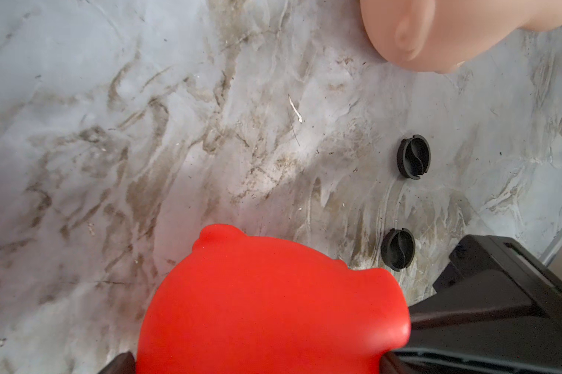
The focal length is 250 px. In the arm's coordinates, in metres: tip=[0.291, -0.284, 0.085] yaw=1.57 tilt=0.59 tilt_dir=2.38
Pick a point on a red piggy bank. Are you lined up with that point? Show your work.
Red piggy bank: pixel (270, 329)
Where the gripper would land: (257, 364)
Gap right in the picture ≈ -0.002 m
Gap up in the picture ≈ 0.020 m
Picture right, in the arm's axes = (cos(yaw), sin(yaw)) = (cos(1.57), sin(1.57)) = (0.001, 1.000)
Picture up, in the arm's axes = (-sin(yaw), cos(yaw)) = (-1.000, 0.001)
Move = gap right * picture right + gap up * picture up = -0.002 * (0.001, 1.000) + 0.020 * (-1.000, 0.001) = (-0.020, -0.002) m
Target = tip + move = (0.291, -0.284) + (-0.020, -0.002) = (0.271, -0.286) m
Distance to move = sqrt((-0.020)^2 + (-0.002)^2) = 0.02010 m
Lined up (within 0.02 m)? 0.02010 >= 0.02, so no
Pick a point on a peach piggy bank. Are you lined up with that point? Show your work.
Peach piggy bank: pixel (429, 29)
Where the gripper would land: (257, 364)
Gap right in the picture ≈ 0.109 m
Gap up in the picture ≈ 0.148 m
Picture right, in the arm's axes = (cos(yaw), sin(yaw)) = (cos(1.57), sin(1.57)) = (0.001, 1.000)
Picture up, in the arm's axes = (-sin(yaw), cos(yaw)) = (-1.000, 0.001)
Move = gap right * picture right + gap up * picture up = 0.109 * (0.001, 1.000) + 0.148 * (-1.000, 0.001) = (-0.148, 0.109) m
Target = tip + move = (0.291, -0.284) + (-0.148, 0.109) = (0.143, -0.175) m
Distance to move = sqrt((-0.148)^2 + 0.109^2) = 0.184 m
Lined up (within 0.02 m)? 0.184 >= 0.02, so no
